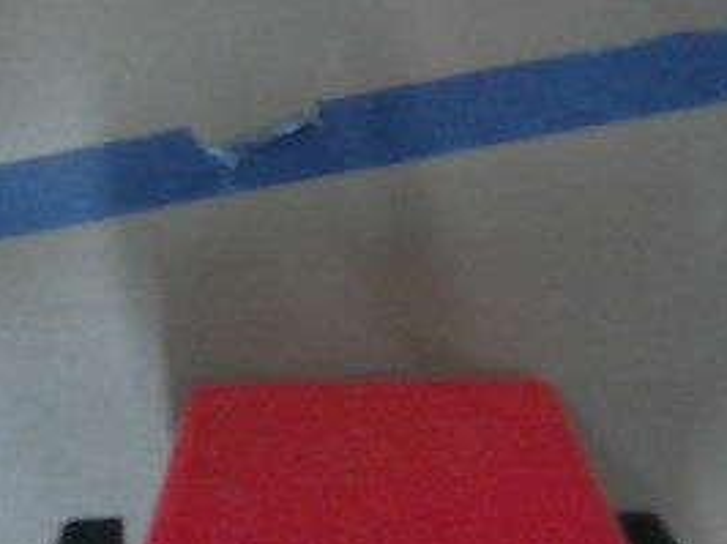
Between the point at <550, 241> and the point at <247, 531>, the one closer to the camera is the point at <247, 531>.
From the viewpoint of this photo, the point at <323, 282> is 16.8 centimetres away.
Along the camera's viewing axis, the point at <351, 449> is 15.0 centimetres out.
From the lens, the point at <86, 53> is about 15.8 centimetres away.
Judging by eye, the point at <274, 370> is 17.1 centimetres from the camera.
The Euclidean distance from the point at <351, 449> to the point at <274, 370> measures 2.5 centimetres.
The distance from the camera to the point at <340, 392> comes out to 16.7 centimetres.
